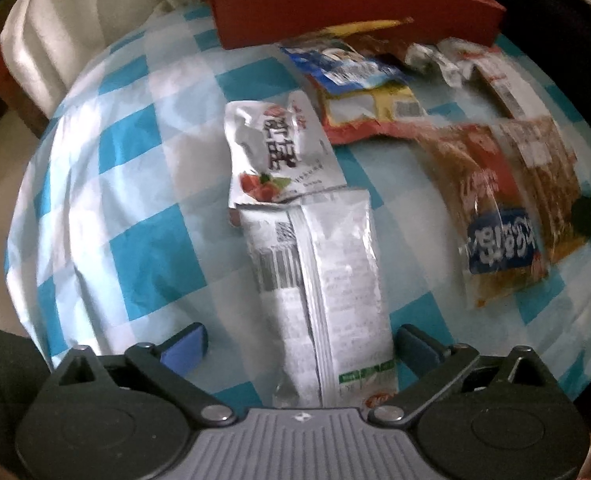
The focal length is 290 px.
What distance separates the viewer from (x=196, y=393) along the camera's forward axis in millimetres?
66

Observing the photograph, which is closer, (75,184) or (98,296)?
(98,296)

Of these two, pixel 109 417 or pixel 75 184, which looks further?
pixel 75 184

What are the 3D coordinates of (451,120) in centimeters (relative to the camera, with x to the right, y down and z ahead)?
(11.4, -9.0, 18.4)

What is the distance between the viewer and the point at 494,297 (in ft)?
0.43

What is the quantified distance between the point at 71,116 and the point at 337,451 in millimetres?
338

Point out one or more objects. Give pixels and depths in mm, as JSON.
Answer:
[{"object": "long white packet", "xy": [319, 283], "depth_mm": 129}, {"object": "smaller white packet", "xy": [276, 153], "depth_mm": 163}]

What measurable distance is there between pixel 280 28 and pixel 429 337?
265mm

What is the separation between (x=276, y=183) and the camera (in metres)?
0.16

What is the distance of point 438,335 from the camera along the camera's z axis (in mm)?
140

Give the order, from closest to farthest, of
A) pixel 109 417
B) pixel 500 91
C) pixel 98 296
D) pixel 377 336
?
pixel 109 417, pixel 377 336, pixel 98 296, pixel 500 91

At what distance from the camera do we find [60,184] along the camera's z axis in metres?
0.18

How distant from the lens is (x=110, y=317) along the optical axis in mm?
145

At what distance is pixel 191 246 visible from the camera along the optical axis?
0.520 ft

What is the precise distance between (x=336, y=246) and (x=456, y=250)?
0.251 ft

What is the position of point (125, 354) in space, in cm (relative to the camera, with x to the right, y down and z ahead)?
(-5.8, 3.8, 8.2)

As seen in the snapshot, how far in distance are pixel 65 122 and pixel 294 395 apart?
315mm

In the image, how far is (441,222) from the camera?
0.16 m
